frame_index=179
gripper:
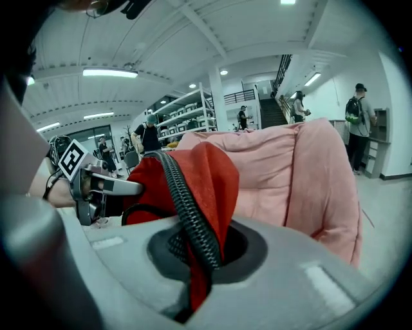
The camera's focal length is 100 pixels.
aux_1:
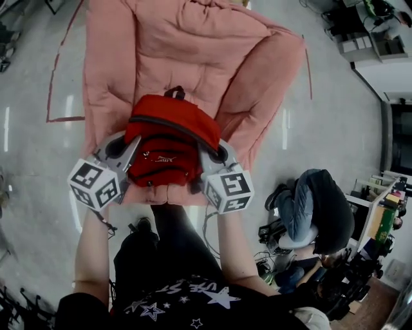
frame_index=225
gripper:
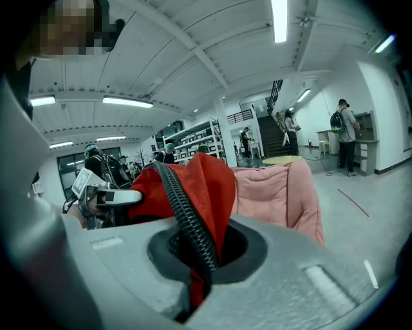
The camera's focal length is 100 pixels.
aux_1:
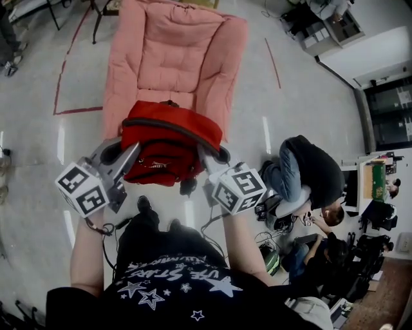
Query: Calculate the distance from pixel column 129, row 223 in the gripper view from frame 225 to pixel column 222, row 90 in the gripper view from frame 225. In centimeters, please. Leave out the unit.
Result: 330
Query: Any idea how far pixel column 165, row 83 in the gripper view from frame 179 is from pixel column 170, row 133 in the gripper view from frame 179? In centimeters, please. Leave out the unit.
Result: 168
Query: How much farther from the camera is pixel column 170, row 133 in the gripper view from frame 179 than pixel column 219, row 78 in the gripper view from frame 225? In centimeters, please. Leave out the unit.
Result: 98
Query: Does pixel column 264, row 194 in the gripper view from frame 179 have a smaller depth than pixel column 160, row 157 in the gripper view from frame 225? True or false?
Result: true
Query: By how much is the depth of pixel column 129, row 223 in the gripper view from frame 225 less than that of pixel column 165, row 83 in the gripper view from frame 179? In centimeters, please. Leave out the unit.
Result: 229
